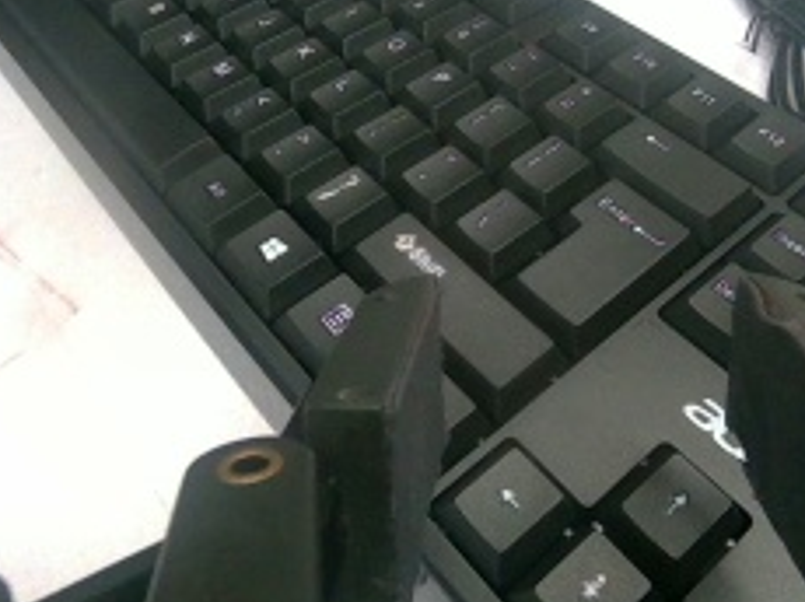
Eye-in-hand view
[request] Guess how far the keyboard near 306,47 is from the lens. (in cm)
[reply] About 19.5 cm
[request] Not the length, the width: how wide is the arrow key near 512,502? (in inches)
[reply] About 0.7 in
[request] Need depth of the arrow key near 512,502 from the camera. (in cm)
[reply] About 12.3 cm
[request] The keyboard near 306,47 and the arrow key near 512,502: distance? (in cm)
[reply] About 13.2 cm
